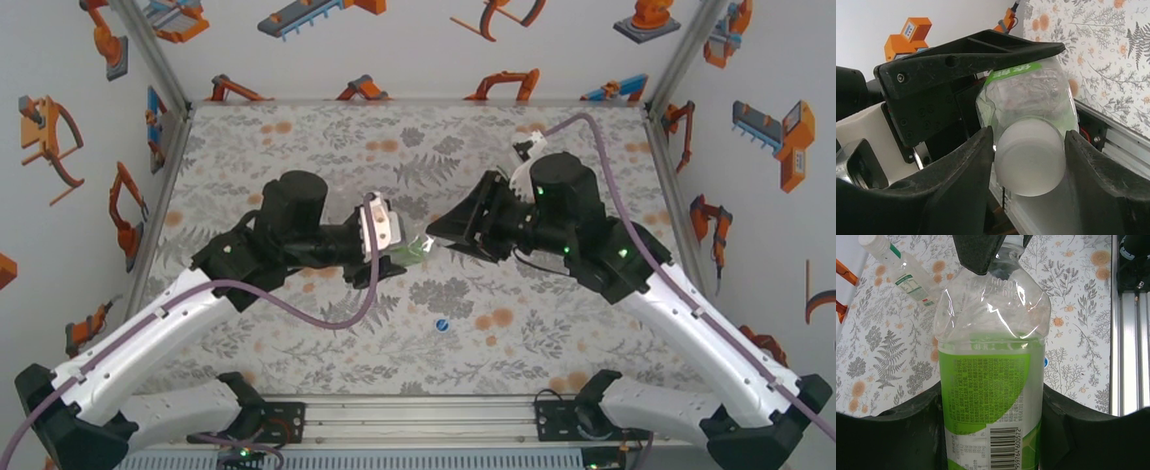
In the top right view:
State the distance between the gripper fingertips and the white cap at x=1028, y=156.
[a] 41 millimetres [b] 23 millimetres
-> [b]
